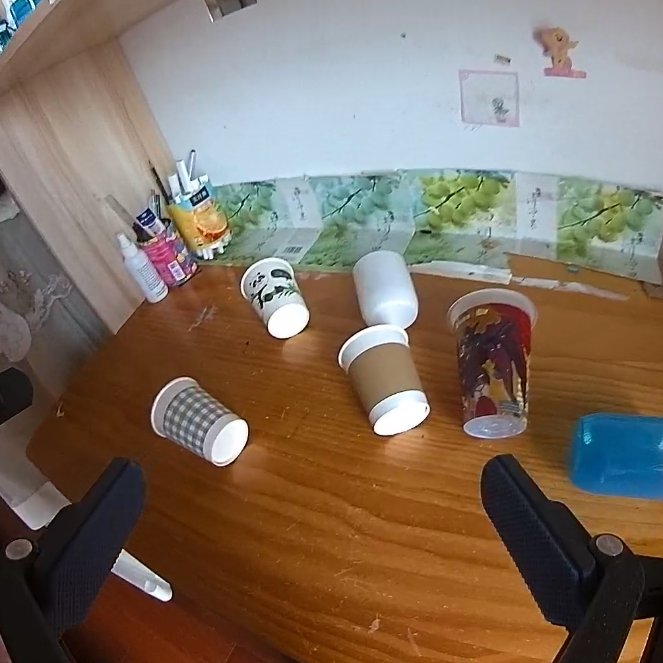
The 3D distance between the grape-print strip at 441,213 and the panda cup at 276,299 comes to 27.2 centimetres.
Of the brown-sleeved cup at 384,381 and the panda cup at 276,299, the one in front from the camera's view is the brown-sleeved cup.
The image puts the white cup at 384,289 at a depth of 43.9 centimetres.
The distance between the camera and the red patterned cup at 495,361 comes out to 31.5 centimetres.
A grasp on the panda cup at 276,299 requires a jaw opening of about 6.2 centimetres.
Of the blue plastic cup at 632,455 and the grape-print strip, the lower depth value goes to the blue plastic cup.
The camera depth at the checked cup at 200,421 is 38.0 centimetres.
